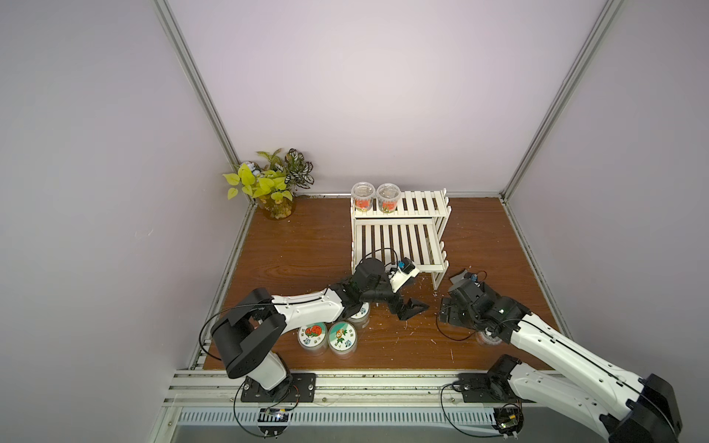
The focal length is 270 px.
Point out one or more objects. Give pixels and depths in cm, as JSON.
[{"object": "clear container red seeds", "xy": [363, 192], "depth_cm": 76.8}, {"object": "green potted plant", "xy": [273, 184], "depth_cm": 97.8}, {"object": "jar with orange flower lid", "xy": [342, 336], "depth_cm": 76.1}, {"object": "aluminium front rail", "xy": [329, 389], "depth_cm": 76.5}]
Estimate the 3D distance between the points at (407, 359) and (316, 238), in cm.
55.7
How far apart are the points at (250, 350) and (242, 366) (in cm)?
3.6
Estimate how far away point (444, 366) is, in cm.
78.8
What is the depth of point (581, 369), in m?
0.448
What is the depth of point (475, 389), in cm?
74.2
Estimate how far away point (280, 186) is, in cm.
98.6
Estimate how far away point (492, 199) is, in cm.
123.9
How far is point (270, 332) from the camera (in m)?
0.440
